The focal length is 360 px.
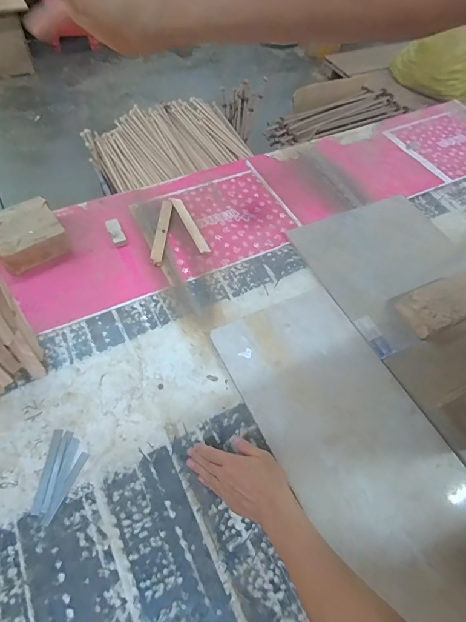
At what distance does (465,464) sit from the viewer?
65.8cm

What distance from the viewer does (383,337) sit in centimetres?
79.6

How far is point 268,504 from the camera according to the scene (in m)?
0.508

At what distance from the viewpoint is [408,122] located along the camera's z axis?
127.5cm

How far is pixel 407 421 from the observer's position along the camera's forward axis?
2.264 feet

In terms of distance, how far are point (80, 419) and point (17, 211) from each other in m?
0.519

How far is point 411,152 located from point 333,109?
507 mm

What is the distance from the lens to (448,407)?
0.682m

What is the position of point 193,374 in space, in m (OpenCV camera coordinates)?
(-0.081, 0.129, 0.723)

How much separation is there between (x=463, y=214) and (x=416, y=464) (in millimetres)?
745

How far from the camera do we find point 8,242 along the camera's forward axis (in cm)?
77.5

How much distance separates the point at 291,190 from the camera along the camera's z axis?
41.49 inches

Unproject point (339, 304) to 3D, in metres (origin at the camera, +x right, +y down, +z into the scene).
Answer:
(0.247, -0.015, 0.837)

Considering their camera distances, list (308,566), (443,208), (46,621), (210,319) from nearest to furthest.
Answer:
1. (308,566)
2. (46,621)
3. (210,319)
4. (443,208)

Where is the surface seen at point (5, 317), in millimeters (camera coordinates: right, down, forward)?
(-348, 9, 538)

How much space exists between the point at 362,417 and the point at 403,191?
735 mm

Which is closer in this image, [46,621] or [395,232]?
[46,621]

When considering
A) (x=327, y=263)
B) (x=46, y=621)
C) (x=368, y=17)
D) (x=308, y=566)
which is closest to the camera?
(x=368, y=17)

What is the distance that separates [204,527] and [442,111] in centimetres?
151.3

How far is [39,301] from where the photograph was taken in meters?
0.790

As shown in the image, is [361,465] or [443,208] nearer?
[361,465]

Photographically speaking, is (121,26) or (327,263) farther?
(327,263)

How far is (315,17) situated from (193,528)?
0.657m
